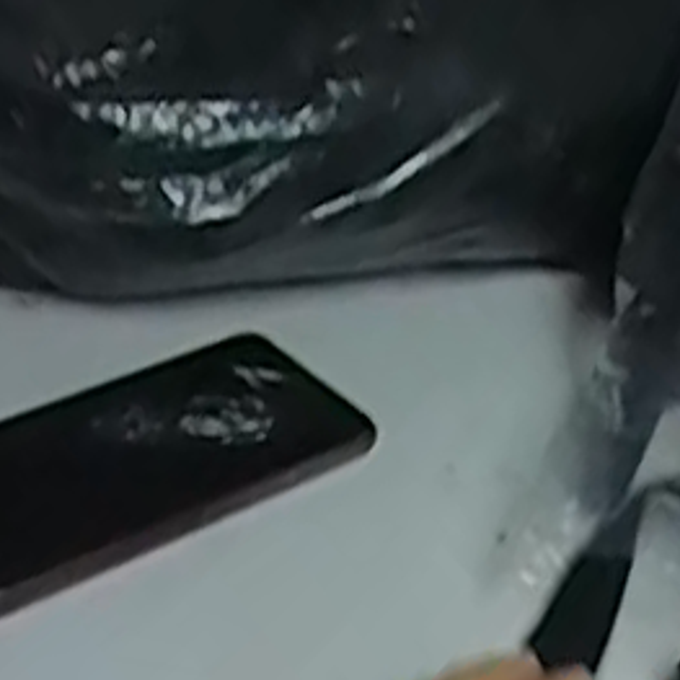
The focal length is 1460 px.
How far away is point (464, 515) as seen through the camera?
1.721ft

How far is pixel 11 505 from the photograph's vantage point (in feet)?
1.79

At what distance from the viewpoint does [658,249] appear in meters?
0.55

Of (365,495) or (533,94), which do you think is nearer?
(365,495)

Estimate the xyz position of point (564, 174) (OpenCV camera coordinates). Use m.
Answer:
(0.090, -0.066, 0.593)

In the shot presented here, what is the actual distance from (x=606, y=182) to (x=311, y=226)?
128 millimetres

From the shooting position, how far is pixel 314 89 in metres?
0.56

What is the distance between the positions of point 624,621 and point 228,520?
0.432ft

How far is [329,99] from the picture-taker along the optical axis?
1.836 ft

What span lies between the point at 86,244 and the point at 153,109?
0.185 feet

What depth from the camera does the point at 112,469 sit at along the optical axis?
23.08 inches

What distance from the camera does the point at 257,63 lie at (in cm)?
57.6

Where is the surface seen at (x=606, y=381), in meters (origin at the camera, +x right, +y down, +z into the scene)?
(0.093, 0.015, 0.515)

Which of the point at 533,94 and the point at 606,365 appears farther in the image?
the point at 533,94

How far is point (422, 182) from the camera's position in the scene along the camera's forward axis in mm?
572

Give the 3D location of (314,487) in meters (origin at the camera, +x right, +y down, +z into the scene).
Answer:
(-0.009, 0.051, 0.502)

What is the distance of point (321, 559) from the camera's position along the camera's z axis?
0.50 m

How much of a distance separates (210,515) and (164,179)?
0.13m

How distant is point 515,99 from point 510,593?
22.1 centimetres

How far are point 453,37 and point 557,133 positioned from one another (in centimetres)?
5.7
